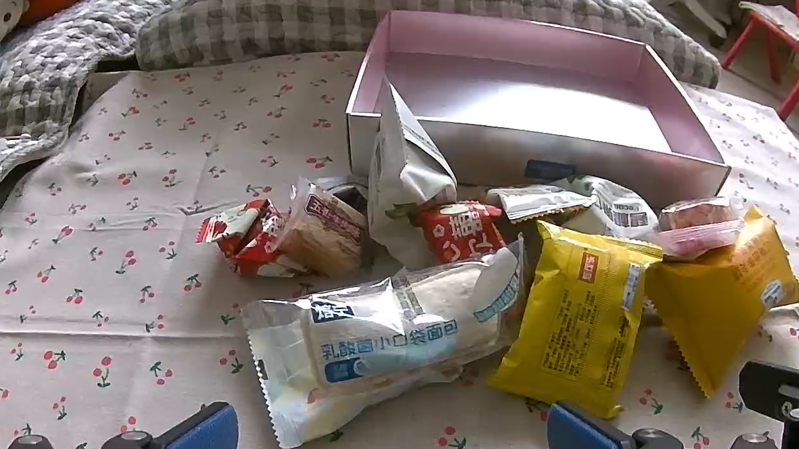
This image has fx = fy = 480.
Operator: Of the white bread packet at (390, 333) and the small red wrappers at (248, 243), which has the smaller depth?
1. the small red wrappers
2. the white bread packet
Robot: 2. the white bread packet
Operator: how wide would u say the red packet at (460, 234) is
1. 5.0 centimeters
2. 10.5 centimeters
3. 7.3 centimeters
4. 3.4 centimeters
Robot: 4. 3.4 centimeters
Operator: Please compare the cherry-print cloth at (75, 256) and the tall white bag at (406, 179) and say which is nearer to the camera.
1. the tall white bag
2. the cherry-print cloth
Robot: 1. the tall white bag
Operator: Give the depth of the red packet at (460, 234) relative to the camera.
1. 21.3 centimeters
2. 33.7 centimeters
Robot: 1. 21.3 centimeters
